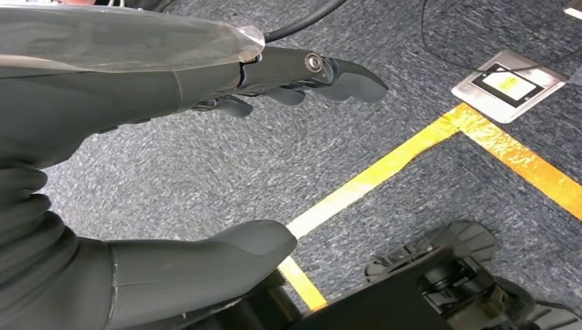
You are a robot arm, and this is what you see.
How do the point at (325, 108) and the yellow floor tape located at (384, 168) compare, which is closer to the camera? Pretty sure it's the yellow floor tape located at (384, 168).
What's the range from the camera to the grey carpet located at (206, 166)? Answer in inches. The grey carpet located at (206, 166) sits about 26.4 inches away.
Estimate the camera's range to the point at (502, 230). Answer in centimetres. Roughly 40.9 centimetres from the viewpoint.
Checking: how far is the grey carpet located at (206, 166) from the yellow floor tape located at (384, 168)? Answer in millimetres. Somewhere around 386 millimetres.
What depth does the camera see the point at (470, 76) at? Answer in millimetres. Its depth is about 517 millimetres.
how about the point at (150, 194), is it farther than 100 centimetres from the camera no
